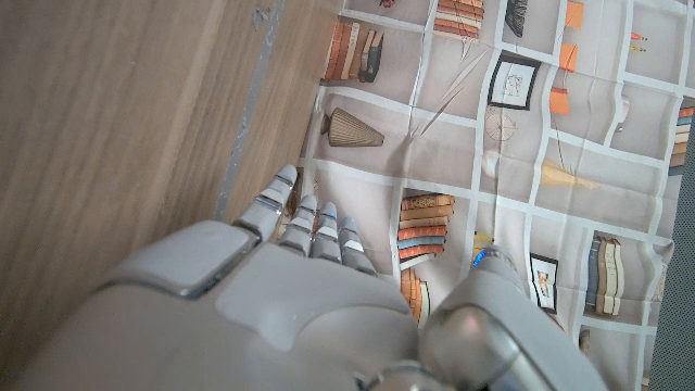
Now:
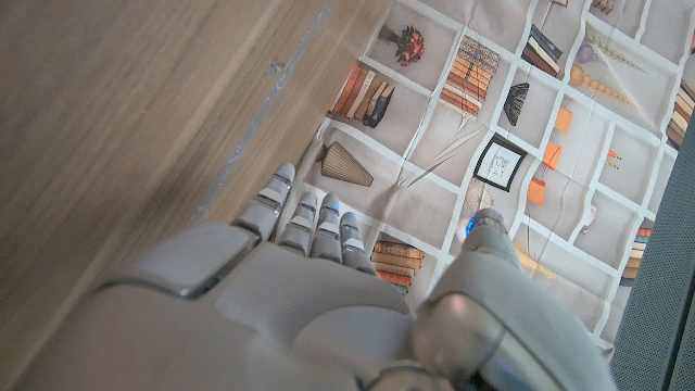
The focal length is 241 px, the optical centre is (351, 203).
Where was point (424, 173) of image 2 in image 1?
[435, 115]
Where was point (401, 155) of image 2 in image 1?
[407, 104]
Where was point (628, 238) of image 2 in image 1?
[669, 123]
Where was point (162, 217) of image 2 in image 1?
[187, 204]
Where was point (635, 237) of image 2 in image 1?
[677, 120]
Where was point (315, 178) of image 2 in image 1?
[325, 151]
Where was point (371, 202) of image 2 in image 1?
[388, 161]
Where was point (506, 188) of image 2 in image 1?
[526, 106]
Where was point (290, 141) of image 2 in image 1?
[292, 115]
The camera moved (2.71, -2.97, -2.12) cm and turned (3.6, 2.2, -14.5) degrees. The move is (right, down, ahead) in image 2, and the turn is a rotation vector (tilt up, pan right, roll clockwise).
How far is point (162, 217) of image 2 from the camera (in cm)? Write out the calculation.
In image 1: (187, 204)
Lens distortion: small
Without the rotation = (187, 204) rotated by (-3.6, -2.2, 14.5) degrees = (177, 176)
Disparity in y = 176 - 217 = -41 px
Pixels from centre = 176 - 203 = -27 px
Depth = (focal length · move down - pixels from centre · move ahead) / disparity = (241 · (-2.97) - (-27) · (-2.12)) / (-41) = (-715.77 - 57.24) / (-41) = -773.01 / (-41) = 18.9 cm
